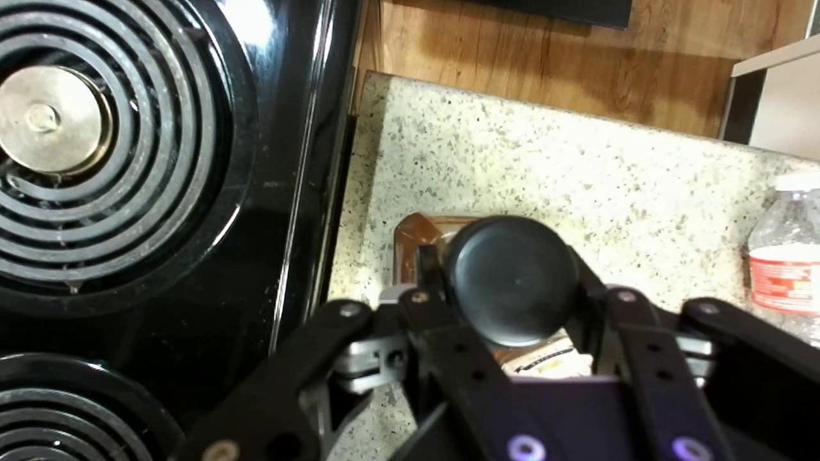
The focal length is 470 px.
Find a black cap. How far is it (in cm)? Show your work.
Position in the image: (512, 282)
Opposite edges: (462, 228), (561, 327)
Size in pixels = √((561 - 462)² + (327 - 228)²) = 140 px
Real size ≈ 4.3 cm
Distance = focal length × real size / size in pixels = 470 × 4.3 / 140 = 14.4 cm
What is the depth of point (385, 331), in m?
0.119
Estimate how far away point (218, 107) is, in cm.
27.9
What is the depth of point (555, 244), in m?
0.148
